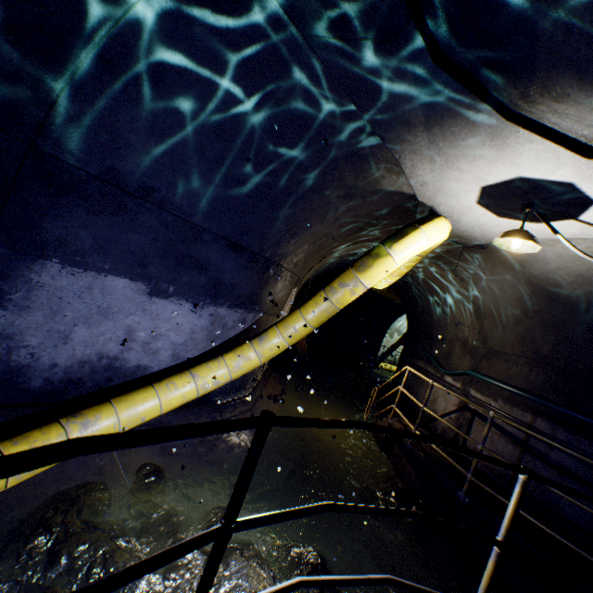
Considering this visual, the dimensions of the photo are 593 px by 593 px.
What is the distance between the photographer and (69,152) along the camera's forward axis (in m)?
2.80

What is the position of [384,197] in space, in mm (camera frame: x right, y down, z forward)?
(1358, -1515, 4551)

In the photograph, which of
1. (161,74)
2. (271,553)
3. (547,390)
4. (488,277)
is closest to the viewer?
(161,74)

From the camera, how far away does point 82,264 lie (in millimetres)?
3201

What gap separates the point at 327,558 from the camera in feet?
11.1

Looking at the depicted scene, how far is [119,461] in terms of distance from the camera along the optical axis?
11.4ft

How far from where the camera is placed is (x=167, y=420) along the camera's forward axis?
4.21 meters

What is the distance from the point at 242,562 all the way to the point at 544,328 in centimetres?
559

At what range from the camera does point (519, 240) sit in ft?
11.1

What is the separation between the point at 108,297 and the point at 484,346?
23.4 feet

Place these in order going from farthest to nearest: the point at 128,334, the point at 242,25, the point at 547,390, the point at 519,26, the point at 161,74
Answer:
the point at 547,390 → the point at 128,334 → the point at 161,74 → the point at 242,25 → the point at 519,26

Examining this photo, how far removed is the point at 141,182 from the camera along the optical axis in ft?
10.7

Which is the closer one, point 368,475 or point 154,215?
point 154,215

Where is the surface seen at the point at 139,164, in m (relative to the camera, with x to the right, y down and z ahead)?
(-1.67, -1.41, 3.16)

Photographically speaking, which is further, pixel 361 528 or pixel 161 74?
pixel 361 528

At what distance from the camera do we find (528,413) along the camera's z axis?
5.12 metres

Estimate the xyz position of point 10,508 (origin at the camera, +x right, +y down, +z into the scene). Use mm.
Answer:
(-2501, 1852, 2594)

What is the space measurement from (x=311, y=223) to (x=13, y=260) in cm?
360

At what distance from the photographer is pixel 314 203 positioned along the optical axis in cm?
440

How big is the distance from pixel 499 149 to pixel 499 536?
3.12 meters

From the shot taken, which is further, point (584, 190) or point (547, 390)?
point (547, 390)

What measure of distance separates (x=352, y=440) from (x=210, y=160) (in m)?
6.88

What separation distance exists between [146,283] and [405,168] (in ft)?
11.5
